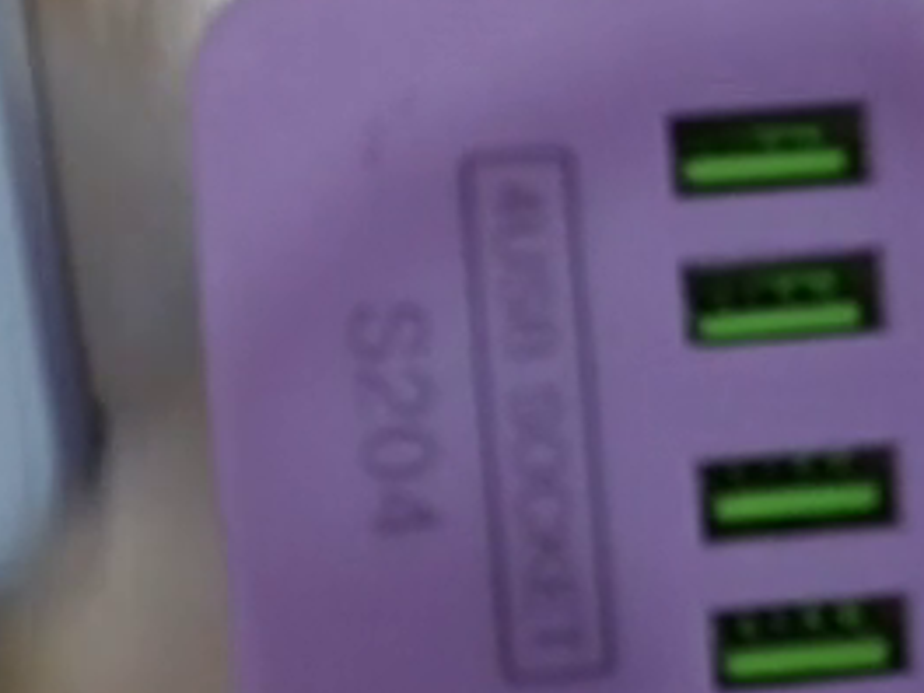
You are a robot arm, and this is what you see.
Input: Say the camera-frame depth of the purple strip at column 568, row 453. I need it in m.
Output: Somewhere near 0.108 meters.
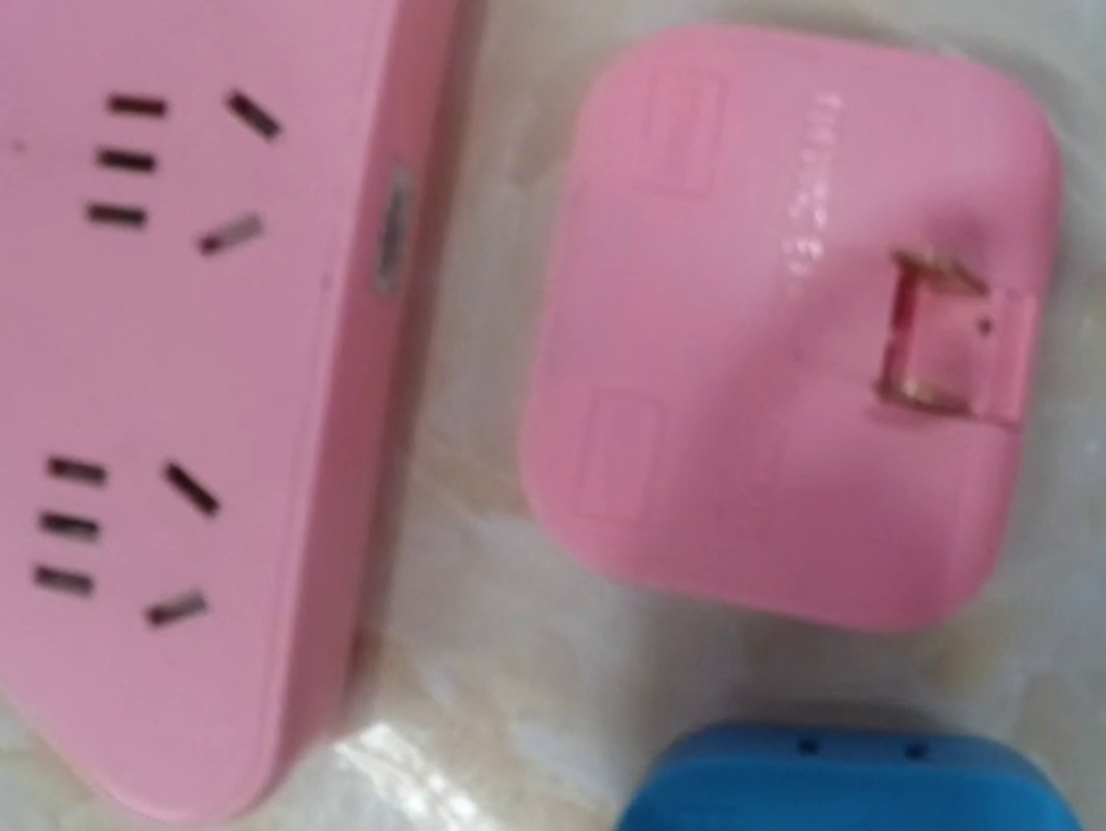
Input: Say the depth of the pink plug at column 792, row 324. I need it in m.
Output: Somewhere near 0.119 meters.
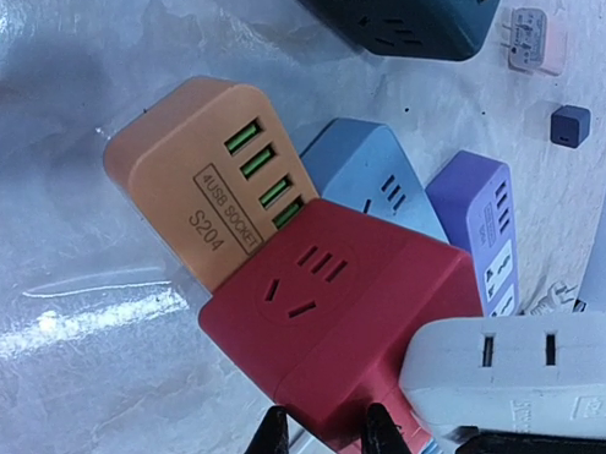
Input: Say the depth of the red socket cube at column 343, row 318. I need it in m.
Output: Somewhere near 0.104 meters.
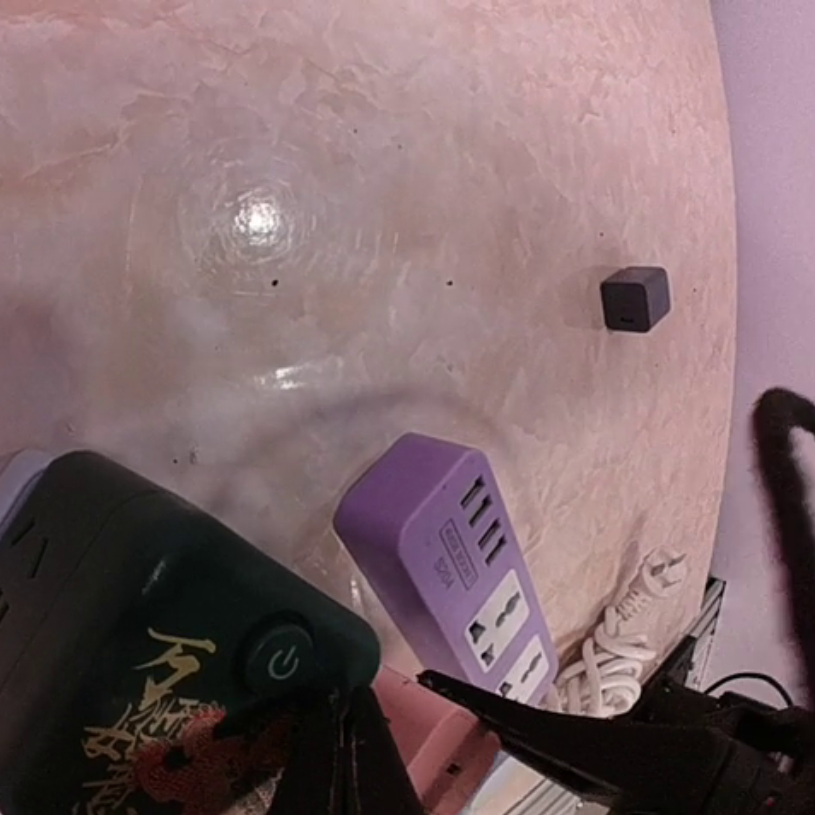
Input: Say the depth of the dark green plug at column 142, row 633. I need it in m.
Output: Somewhere near 0.071 meters.
